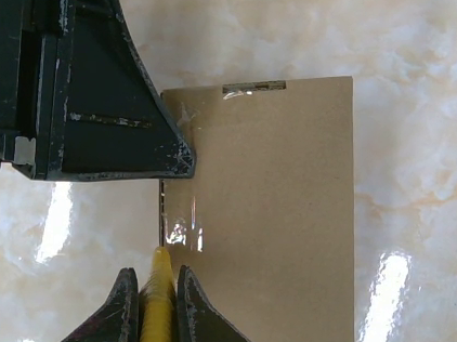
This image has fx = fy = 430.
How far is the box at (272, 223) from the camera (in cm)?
20.6
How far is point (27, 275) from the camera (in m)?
0.284
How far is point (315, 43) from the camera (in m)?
0.247
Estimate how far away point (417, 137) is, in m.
0.236
